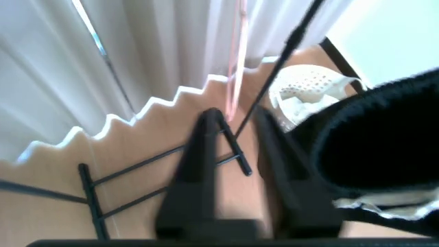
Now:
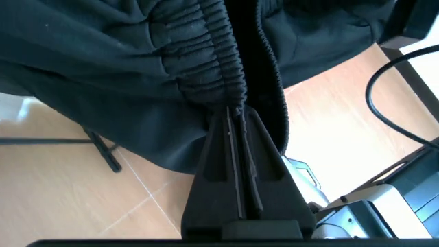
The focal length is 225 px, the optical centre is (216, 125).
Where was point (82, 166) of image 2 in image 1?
[65, 230]
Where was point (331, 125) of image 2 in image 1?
[359, 232]
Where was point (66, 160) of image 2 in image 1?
[49, 219]
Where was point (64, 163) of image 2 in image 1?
[46, 222]
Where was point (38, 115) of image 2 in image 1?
[40, 160]
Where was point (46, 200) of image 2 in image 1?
out of view
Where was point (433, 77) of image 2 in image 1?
out of view
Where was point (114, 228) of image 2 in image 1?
out of view
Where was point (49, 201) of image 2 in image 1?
out of view
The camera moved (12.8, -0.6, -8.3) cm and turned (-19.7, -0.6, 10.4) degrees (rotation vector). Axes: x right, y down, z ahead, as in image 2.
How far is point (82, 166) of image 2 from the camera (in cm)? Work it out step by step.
Match in image 1: (65, 230)
Lens distortion: small
Without the rotation = (65, 230) rotated by (19.7, 0.6, -10.4) degrees = (97, 168)
Shift in x = 97 − 82 = 15 px
Pixels from centre = 97 − 216 = -119 px
Depth = (focal length × move right − pixels from centre × move ahead) / shift = (225 × 12.8 − (-119) × (-8.3)) / 15 = (2880 − 987.7) / 15 = 1892.3 / 15 = 126.2 cm
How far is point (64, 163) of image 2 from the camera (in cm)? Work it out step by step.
Match in image 1: (46, 222)
Lens distortion: small
Without the rotation = (46, 222) rotated by (19.7, 0.6, -10.4) degrees = (78, 164)
Shift in x = 78 − 64 = 14 px
Pixels from centre = 78 − 216 = -138 px
Depth = (focal length × move right − pixels from centre × move ahead) / shift = (225 × 12.8 − (-138) × (-8.3)) / 14 = (2880 − 1145.4) / 14 = 1734.6 / 14 = 123.9 cm
